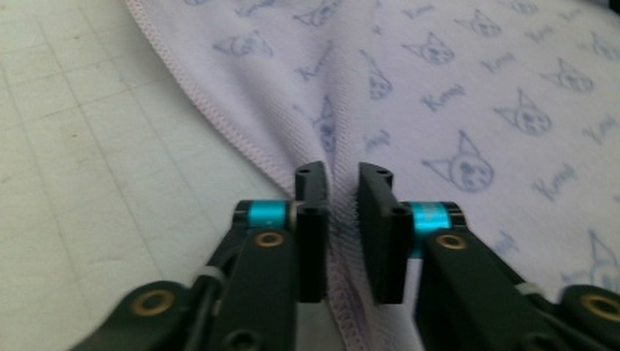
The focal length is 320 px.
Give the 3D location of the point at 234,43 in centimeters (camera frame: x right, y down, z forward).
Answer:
(-3.5, -6.1, 14.7)

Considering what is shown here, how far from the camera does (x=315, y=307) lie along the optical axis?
83 millimetres

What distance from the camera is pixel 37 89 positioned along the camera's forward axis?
13.1 centimetres

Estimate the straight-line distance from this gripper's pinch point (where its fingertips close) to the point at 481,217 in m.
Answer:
0.053

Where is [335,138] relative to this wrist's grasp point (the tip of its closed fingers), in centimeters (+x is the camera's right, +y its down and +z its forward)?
(0.0, -2.1, 0.5)

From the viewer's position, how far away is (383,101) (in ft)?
0.499

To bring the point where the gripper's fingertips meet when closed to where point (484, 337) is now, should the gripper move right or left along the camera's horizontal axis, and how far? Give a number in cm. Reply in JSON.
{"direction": "right", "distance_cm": 1.6}

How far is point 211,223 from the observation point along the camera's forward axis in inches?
4.28

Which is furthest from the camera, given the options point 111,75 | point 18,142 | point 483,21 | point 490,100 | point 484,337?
point 483,21

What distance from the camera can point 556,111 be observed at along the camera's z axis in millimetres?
172

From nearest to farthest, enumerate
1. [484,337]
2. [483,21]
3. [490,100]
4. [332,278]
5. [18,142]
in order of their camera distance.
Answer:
[484,337] < [332,278] < [18,142] < [490,100] < [483,21]

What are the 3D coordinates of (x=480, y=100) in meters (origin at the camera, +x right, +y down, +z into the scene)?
(0.091, -0.040, 0.168)

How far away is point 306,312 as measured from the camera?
0.085m

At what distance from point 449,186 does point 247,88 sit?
0.090m

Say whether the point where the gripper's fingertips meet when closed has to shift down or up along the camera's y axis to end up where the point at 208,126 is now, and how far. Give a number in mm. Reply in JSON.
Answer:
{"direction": "up", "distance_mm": 26}

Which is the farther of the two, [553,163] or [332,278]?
[553,163]

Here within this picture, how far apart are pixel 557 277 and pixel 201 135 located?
0.135 metres

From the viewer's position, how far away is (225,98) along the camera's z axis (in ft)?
0.417

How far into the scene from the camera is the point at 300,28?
0.167 meters

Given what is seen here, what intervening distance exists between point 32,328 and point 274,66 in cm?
12.0

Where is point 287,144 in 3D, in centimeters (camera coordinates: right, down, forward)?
(-0.8, -1.1, 11.3)

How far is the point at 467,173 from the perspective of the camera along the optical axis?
13.0 centimetres

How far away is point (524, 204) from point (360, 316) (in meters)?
0.085

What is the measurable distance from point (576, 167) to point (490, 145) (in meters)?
0.041

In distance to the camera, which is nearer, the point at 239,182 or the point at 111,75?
the point at 239,182

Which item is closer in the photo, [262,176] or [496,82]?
[262,176]

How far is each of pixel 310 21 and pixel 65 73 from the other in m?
0.119
